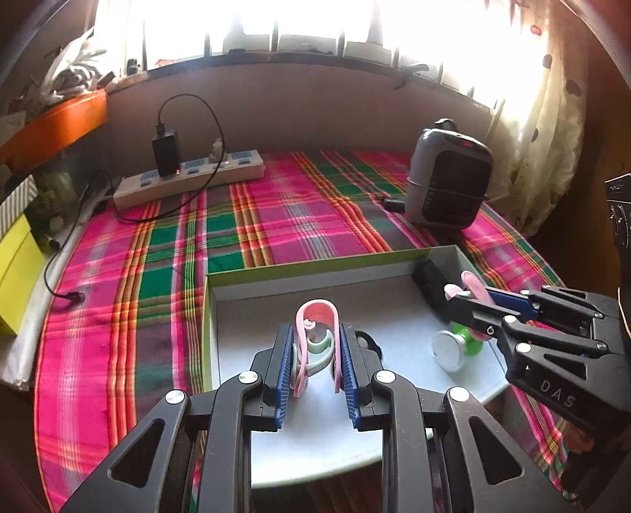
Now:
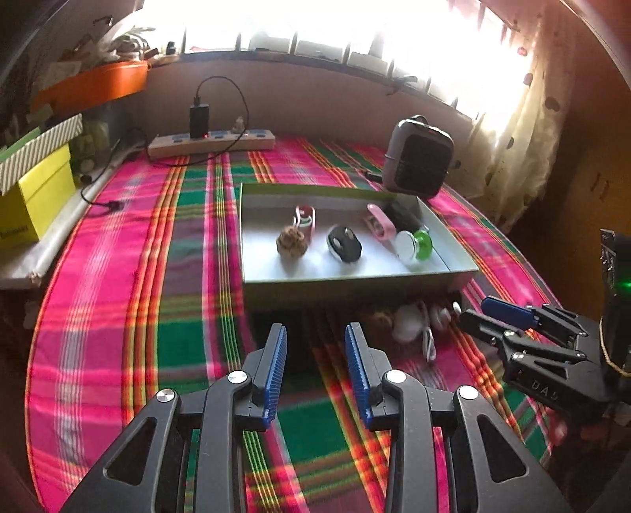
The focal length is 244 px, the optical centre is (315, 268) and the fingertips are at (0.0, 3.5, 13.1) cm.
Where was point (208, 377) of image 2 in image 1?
out of view
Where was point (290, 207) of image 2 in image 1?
[285, 294]
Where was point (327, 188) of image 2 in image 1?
[334, 261]
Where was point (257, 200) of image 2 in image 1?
[236, 291]
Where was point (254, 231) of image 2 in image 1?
[235, 348]
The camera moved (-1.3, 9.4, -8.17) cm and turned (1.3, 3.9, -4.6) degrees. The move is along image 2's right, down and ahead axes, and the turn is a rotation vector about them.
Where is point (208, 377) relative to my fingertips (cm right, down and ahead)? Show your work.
Match in image 1: out of view, so can't triangulate
Depth ~ 13.7 cm
Right of the camera ~ -7.0 cm
Down from the camera ~ 7.1 cm
Offset = (right, down, depth) - fingertips = (-7.0, 7.1, 13.7) - (0.0, 3.5, 13.1) = (-7.0, 3.6, 0.6) cm
Between the fingers? no
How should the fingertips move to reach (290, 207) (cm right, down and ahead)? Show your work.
Match in image 1: (285, 294)
Lens distortion: small
With the camera's turn undone = (285, 294) rotated by (-1.3, -3.9, 4.6) degrees = (266, 297)
Shift in y = 297 - 207 = 90 px
Pixels from centre = 297 - 268 = 29 px
Depth = (focal length * move down - pixels from centre * move ahead) / shift = (244 * 9.4 - 29 * (-8.17)) / 90 = (2293.6 - (-236.93)) / 90 = 2530.53 / 90 = 28.1 cm
Right of the camera ~ -2.9 cm
Down from the camera ~ -7.2 cm
Offset = (right, down, depth) - fingertips = (-2.9, -7.2, 28.1) - (0.0, 3.5, 13.1) = (-2.9, -10.7, 15.0) cm
Between the fingers? no
